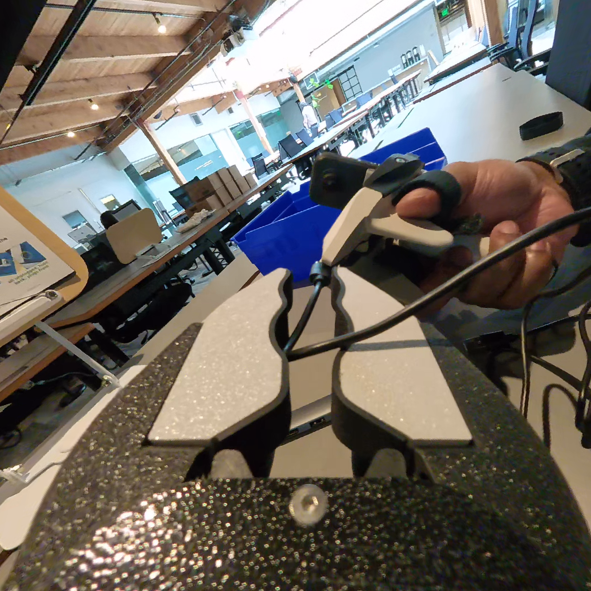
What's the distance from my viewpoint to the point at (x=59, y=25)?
404.3 cm

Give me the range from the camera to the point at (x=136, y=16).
467.3 cm

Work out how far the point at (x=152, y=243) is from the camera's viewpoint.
199.7 cm

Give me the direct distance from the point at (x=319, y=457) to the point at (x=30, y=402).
175.1 cm

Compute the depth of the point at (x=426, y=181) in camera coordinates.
16.4 cm

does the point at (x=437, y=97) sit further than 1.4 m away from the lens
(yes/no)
yes

